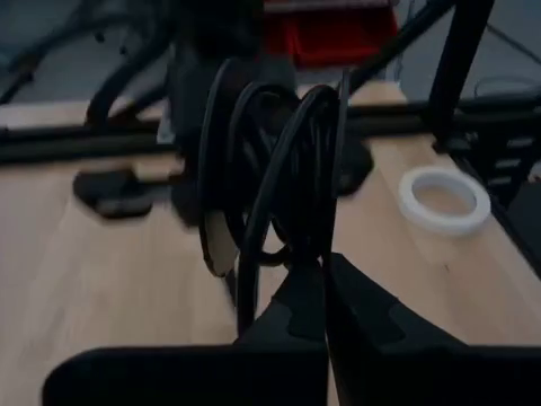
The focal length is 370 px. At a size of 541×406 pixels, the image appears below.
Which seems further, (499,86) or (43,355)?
(499,86)

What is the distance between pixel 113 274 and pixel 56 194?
17.6 centimetres

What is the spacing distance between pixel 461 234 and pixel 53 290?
46.6 cm

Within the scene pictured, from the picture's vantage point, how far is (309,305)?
2.79 inches

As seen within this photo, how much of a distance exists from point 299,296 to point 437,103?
56.6 cm

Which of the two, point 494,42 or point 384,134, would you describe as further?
point 494,42

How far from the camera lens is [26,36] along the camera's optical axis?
279.6 cm

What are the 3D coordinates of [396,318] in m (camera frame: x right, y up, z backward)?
(0.023, -0.021, -0.064)

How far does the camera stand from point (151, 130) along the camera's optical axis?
0.59 m

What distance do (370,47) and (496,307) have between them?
1.66 metres

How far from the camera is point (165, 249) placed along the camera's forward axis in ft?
1.43

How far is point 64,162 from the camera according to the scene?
561 mm

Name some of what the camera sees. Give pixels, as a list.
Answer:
- cord [278, 169]

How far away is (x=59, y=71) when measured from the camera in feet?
8.12

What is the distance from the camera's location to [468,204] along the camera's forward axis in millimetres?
457

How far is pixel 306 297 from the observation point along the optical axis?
2.92 inches

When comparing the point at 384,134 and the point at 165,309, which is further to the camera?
the point at 384,134

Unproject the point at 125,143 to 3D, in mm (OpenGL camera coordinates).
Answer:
(-218, 89, -563)
